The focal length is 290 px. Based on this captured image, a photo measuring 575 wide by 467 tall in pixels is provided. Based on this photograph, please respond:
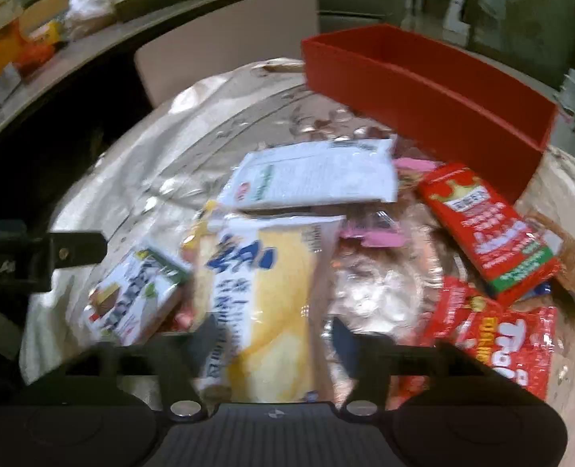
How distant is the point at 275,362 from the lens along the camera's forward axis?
150 millimetres

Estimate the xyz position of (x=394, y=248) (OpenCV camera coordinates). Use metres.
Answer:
(0.078, 0.010, 0.207)

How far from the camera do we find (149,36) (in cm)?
29.3

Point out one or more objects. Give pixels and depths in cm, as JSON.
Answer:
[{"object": "red crinkly bag", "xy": [504, 341], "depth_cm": 14.2}, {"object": "yellow cake pack", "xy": [272, 301], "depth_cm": 16.5}, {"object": "round counter", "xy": [125, 173], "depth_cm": 28.7}]

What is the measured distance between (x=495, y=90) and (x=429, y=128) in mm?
165

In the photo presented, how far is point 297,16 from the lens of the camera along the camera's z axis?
0.578 m

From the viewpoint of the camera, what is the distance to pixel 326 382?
148 millimetres

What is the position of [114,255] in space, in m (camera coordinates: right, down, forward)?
(-0.149, 0.017, 0.226)

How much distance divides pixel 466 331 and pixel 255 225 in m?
0.150

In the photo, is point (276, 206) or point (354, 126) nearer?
point (276, 206)

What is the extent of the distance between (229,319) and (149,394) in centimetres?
6.9

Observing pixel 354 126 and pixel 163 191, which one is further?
pixel 354 126

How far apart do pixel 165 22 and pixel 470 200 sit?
409 millimetres

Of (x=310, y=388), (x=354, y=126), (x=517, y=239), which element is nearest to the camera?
(x=310, y=388)

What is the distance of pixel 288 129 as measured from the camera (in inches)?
11.88

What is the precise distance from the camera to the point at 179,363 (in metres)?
0.072

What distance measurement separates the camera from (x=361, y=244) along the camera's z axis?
0.195 metres

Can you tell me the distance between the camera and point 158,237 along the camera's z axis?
0.231 metres
